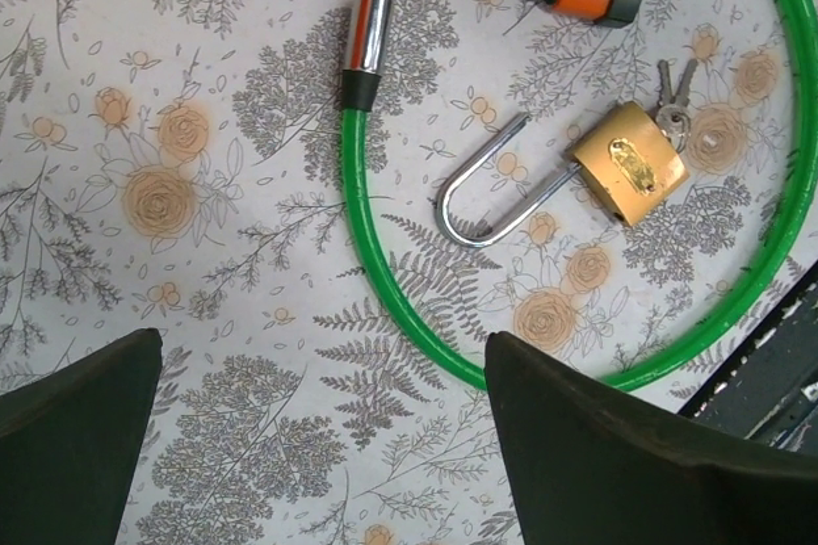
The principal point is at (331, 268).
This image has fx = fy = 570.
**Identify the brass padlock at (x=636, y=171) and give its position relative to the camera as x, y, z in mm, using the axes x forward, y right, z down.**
(315, 171, -55)

